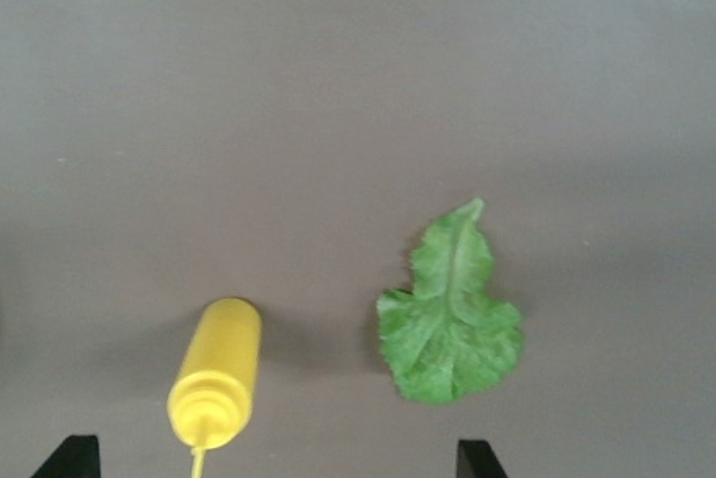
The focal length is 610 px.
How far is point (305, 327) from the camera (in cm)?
49.5
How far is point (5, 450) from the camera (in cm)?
50.9
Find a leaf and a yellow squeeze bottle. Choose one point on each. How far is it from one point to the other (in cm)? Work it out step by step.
Leaf: at (451, 340), depth ≈ 49.1 cm
Yellow squeeze bottle: at (211, 401), depth ≈ 34.5 cm
Offset in the image plane ≈ 16.7 cm
Depth offset = 49.1 - 34.5 = 14.6 cm
Distance = √(offset in the image plane² + depth offset²) = √(16.7² + 14.6²) = 22.2 cm
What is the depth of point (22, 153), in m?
0.45
